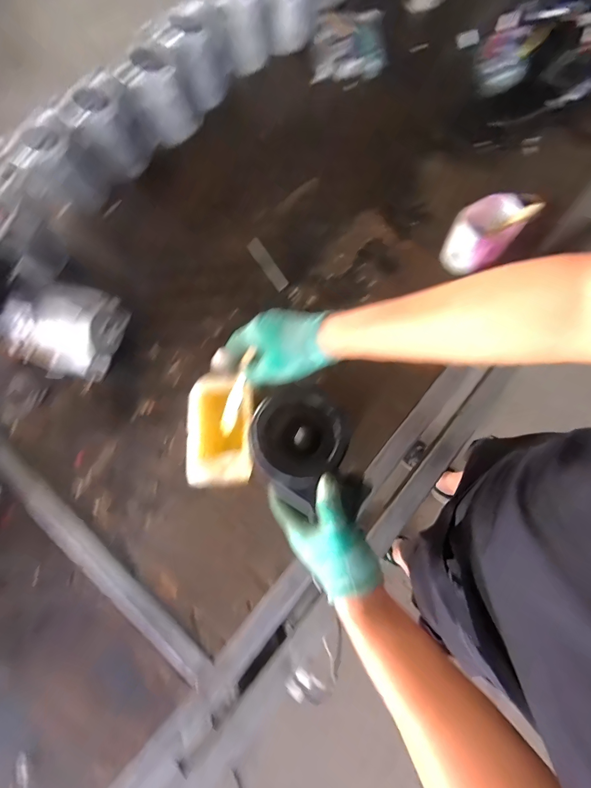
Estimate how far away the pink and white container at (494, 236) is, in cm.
63.9
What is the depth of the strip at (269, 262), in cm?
71.3
